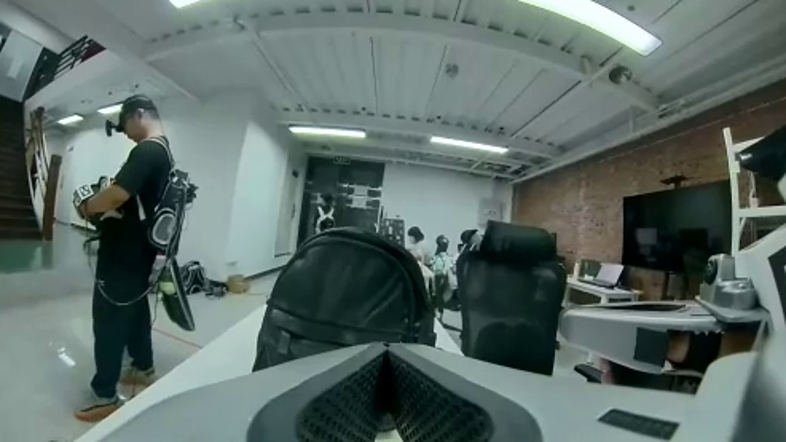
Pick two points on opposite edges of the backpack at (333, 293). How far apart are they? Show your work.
Real size: about 25.9 cm
Edges: (267, 303), (423, 280)
Apparent size = sqrt((423 - 267)^2 + (303 - 280)^2) = 158 px
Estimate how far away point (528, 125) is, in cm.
304.0
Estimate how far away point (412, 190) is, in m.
4.73
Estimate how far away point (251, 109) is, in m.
2.93
